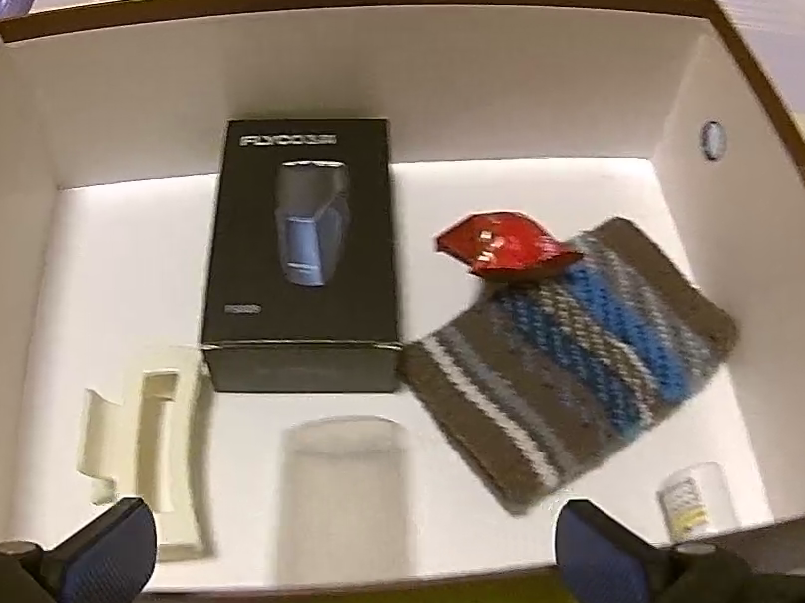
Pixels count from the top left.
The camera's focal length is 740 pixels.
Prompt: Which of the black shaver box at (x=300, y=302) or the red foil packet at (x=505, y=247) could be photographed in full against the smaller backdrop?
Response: The red foil packet.

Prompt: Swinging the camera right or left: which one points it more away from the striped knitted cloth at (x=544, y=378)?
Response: Left.

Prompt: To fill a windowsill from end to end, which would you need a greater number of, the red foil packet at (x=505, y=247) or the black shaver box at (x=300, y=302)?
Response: The red foil packet.

